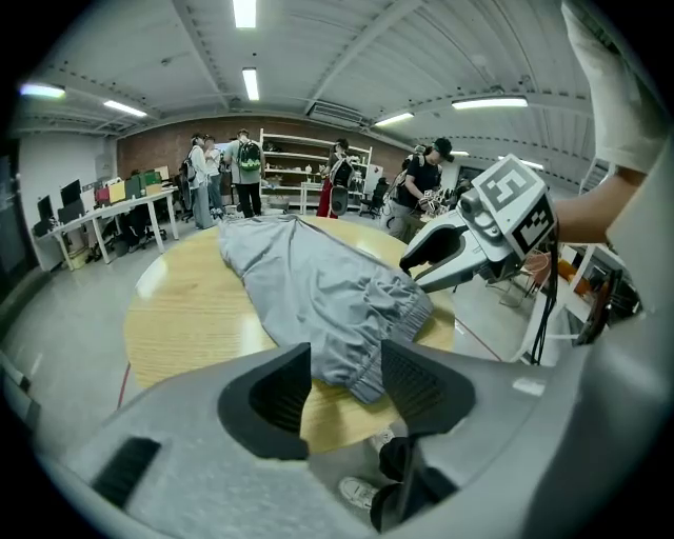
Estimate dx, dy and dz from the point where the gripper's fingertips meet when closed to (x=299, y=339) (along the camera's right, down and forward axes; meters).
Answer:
(-0.046, 0.010, 0.018)

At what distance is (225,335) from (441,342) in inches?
9.73

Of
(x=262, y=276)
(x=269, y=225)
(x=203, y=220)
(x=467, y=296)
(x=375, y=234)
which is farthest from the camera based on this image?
(x=203, y=220)

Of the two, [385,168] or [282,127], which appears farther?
[385,168]

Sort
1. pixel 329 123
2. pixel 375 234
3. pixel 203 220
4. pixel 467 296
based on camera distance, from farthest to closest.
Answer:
pixel 329 123
pixel 203 220
pixel 467 296
pixel 375 234

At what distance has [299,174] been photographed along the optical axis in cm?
390.3

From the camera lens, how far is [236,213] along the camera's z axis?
8.752ft

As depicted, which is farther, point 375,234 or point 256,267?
point 375,234

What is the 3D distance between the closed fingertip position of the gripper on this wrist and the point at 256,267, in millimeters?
152

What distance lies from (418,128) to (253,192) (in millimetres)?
4795

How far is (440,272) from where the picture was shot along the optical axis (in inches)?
7.02

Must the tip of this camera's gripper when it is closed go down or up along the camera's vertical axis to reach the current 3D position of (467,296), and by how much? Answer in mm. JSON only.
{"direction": "down", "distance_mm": 298}

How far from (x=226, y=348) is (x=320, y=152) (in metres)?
5.068

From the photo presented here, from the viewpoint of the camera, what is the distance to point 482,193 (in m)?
0.138

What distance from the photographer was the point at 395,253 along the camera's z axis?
0.376 m

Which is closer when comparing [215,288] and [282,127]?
[215,288]

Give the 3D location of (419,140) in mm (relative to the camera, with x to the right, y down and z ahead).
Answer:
(2629, -4335, 4347)

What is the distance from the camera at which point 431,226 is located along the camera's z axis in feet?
0.700

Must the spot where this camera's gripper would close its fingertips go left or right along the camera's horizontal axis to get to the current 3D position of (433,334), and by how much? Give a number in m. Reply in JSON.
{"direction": "right", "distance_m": 0.107}

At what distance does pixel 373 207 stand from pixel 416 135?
2.943 meters

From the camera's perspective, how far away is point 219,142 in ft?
9.255

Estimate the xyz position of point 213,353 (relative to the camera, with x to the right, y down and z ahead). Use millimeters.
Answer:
(-124, 84, 116)

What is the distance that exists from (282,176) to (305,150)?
1.005 m

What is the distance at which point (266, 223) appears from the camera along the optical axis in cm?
41.3

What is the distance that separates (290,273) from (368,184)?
5.129 metres

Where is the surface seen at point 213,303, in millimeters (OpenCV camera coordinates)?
(-164, 48, 166)

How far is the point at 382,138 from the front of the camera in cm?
419.7
